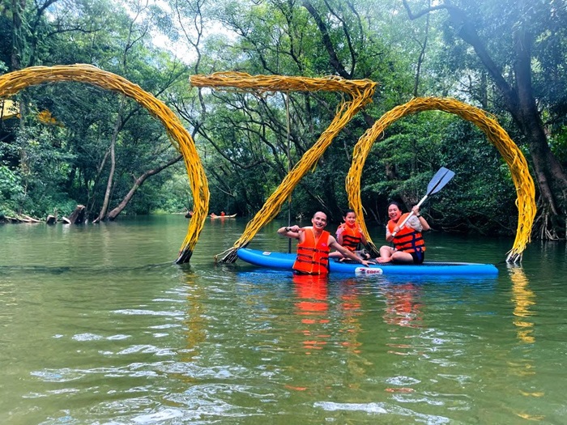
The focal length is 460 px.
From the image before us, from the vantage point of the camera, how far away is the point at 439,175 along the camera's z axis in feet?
27.3

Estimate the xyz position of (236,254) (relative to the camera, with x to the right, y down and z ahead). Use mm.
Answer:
(-816, 725, 7945)

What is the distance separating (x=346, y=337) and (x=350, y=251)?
165 inches

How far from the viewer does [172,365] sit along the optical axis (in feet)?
9.27

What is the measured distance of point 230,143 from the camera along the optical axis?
3472 centimetres

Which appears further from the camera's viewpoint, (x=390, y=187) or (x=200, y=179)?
(x=390, y=187)

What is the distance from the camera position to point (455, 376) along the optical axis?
8.79 ft

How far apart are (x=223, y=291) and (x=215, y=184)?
37393 millimetres

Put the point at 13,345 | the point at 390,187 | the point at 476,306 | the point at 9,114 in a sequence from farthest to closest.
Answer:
the point at 9,114 > the point at 390,187 > the point at 476,306 > the point at 13,345

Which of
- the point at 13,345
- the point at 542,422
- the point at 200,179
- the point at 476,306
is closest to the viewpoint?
the point at 542,422

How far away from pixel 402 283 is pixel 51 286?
14.5ft

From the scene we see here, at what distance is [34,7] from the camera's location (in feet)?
75.0

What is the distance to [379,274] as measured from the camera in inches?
268

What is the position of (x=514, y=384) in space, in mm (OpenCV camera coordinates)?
(1279, 954, 2553)

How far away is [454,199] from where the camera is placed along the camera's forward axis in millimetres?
16078

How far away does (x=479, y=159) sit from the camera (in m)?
14.5

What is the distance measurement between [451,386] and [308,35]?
19.2 metres

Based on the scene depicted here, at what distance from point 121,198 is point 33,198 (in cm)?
1039

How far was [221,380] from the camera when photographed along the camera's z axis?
259 cm

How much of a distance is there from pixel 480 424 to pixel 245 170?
35.4 meters

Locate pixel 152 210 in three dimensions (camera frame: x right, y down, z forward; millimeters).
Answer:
(-14866, -276, 52438)

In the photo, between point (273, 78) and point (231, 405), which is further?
point (273, 78)

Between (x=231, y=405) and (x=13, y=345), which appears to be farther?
(x=13, y=345)
